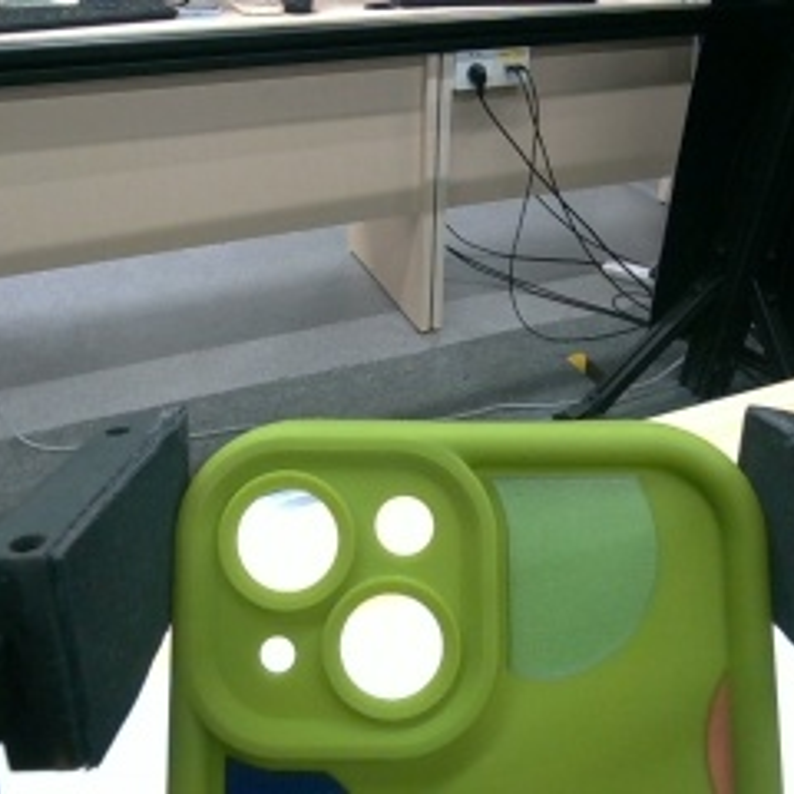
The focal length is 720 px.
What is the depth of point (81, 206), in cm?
137.0
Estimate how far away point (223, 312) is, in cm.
193.6
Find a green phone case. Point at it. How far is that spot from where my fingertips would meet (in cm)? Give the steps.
Where the fingertips would meet: at (464, 445), depth ≈ 11.4 cm
Green phone case: at (468, 617), depth ≈ 8.5 cm
Ahead = object depth - fingertip depth = 8.5 - 11.4 = -2.9 cm
Right of the fingertips ≈ -0.2 cm
Down from the fingertips ≈ 1.8 cm
Straight-line distance = √(ahead² + right² + down²) = √((-2.9)² + (-0.2)² + 1.8²) = 3.4 cm
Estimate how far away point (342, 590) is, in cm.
8.6
